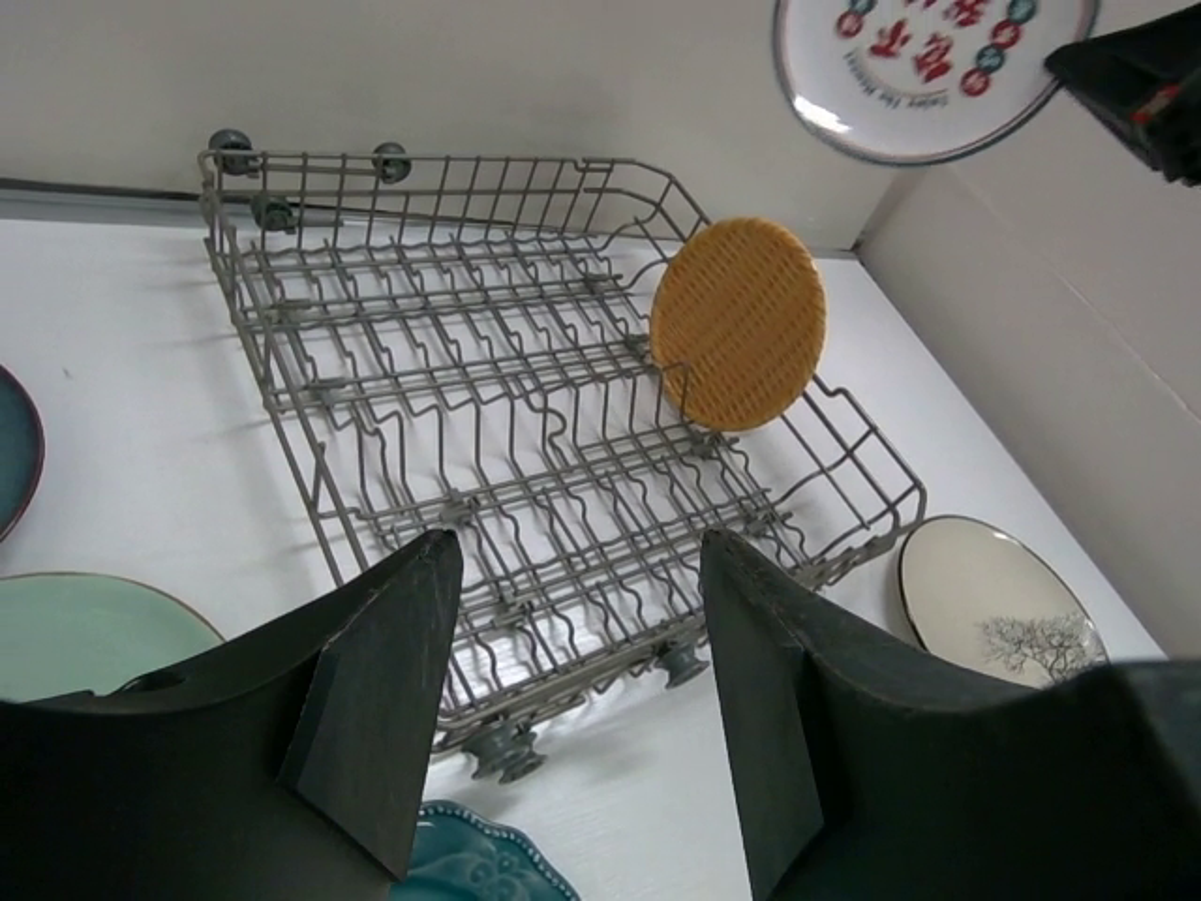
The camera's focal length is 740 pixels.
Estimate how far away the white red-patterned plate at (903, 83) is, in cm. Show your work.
Real span: about 15.1 cm
Edges: (783, 82), (1053, 82)
Span in the image = 1053 - 783 = 270 px
Distance from the camera = focal length * real span / span in the image = 740 * 15.1 / 270 = 41.4 cm
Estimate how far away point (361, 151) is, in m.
0.634
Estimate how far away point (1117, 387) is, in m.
0.765
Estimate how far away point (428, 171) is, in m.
0.658
